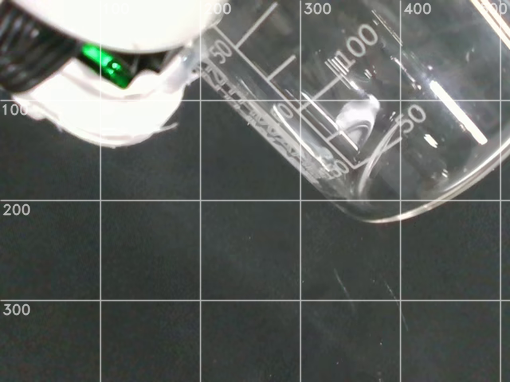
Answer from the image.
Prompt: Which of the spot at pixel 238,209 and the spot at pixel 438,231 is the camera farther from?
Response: Farther: the spot at pixel 438,231

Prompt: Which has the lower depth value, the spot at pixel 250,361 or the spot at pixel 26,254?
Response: The spot at pixel 26,254 sits closer.

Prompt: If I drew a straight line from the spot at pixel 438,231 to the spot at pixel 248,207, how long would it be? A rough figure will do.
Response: It's about 14 centimetres.

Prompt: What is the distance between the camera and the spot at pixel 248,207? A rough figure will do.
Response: Close to 26 centimetres.

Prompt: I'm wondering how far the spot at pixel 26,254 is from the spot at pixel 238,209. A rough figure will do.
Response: approx 10 centimetres

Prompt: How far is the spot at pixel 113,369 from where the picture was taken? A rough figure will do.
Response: Roughly 22 centimetres.

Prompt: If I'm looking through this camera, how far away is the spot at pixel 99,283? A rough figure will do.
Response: Roughly 22 centimetres.

